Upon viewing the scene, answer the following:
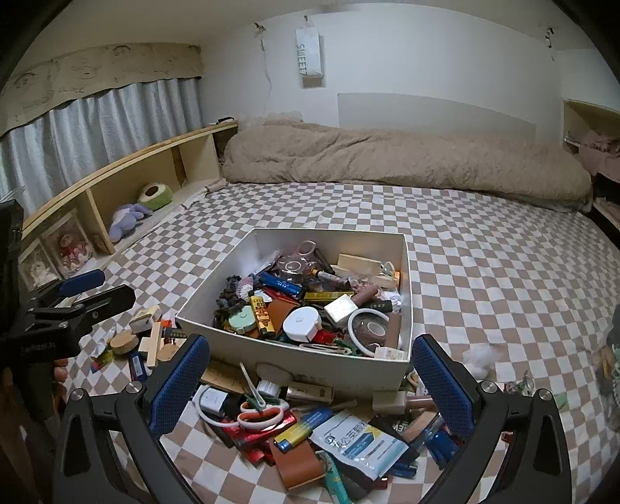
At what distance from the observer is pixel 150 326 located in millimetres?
361

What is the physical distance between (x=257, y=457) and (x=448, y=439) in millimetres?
230

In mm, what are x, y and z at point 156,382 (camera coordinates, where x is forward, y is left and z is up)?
(66, 57, -42)

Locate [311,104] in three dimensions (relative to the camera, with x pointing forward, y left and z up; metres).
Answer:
(1.057, 0.004, 0.859)

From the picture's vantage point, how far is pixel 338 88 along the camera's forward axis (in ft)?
3.179

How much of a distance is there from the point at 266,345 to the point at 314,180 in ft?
2.895

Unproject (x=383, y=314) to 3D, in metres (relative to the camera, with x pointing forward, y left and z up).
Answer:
(0.329, -0.102, -0.069)

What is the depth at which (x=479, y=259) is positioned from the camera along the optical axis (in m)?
0.483

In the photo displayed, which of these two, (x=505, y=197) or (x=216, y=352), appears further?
(x=505, y=197)

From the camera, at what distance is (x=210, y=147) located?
99.5 centimetres

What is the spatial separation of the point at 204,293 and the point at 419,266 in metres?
0.439

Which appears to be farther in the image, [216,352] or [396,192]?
[396,192]

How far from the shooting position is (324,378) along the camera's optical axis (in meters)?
0.258

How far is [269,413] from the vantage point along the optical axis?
0.241 m

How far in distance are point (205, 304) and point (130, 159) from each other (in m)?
0.666

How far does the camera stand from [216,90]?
1.089m

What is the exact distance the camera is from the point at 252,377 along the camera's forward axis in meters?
0.302

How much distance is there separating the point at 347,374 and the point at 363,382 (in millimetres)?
24

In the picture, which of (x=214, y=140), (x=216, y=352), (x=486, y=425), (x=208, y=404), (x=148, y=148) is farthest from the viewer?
(x=214, y=140)

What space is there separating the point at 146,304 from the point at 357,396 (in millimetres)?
479

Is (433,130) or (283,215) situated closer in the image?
(283,215)

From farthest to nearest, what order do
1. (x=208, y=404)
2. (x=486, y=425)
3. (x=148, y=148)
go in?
1. (x=148, y=148)
2. (x=208, y=404)
3. (x=486, y=425)

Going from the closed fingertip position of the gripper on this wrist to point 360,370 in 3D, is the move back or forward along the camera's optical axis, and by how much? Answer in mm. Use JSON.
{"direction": "forward", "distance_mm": 99}

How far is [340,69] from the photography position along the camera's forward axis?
0.902 m

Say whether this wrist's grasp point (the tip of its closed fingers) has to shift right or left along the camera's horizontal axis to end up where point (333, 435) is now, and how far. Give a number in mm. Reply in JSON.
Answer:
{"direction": "right", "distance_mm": 22}

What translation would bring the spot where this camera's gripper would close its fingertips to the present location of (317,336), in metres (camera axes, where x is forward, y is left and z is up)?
(0.162, -0.005, -0.052)

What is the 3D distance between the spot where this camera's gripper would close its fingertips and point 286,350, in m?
0.126
